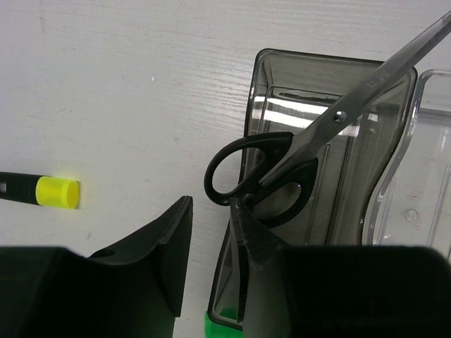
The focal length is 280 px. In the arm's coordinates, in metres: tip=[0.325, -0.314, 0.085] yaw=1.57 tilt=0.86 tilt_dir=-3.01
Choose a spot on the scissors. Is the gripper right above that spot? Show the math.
Scissors: at (289, 161)
Going straight down, the gripper lands at: (217, 197)
Gap right in the picture: about 0.043 m
Gap up in the picture: about 0.022 m
Picture right, in the arm's axes = (cos(yaw), sin(yaw)) = (cos(1.57), sin(1.57)) = (0.001, 1.000)
Picture up, in the arm's axes = (-sin(yaw), cos(yaw)) = (-1.000, 0.001)
Move = gap right * picture right + gap up * picture up = 0.043 * (0.001, 1.000) + 0.022 * (-1.000, 0.001) = (-0.022, 0.043) m
Goal = tip + move = (0.325, -0.314) + (-0.022, 0.043) = (0.303, -0.271) m
Distance to move = sqrt((-0.022)^2 + 0.043^2) = 0.048 m
Lined up (within 0.02 m)? 0.048 >= 0.02, so no
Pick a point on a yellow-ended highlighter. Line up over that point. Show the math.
Yellow-ended highlighter: at (32, 189)
Going straight down, the gripper lands at: (217, 197)
Gap right in the picture: about -0.175 m
Gap up in the picture: about -0.003 m
Picture right, in the arm's axes = (cos(yaw), sin(yaw)) = (cos(1.57), sin(1.57)) = (0.001, 1.000)
Picture up, in the arm's axes = (-sin(yaw), cos(yaw)) = (-1.000, 0.001)
Move = gap right * picture right + gap up * picture up = -0.175 * (0.001, 1.000) + (-0.003) * (-1.000, 0.001) = (0.003, -0.175) m
Goal = tip + move = (0.325, -0.314) + (0.003, -0.175) = (0.328, -0.489) m
Distance to move = sqrt(0.003^2 + (-0.175)^2) = 0.175 m
Already lined up (within 0.02 m)? 0.175 >= 0.02, so no
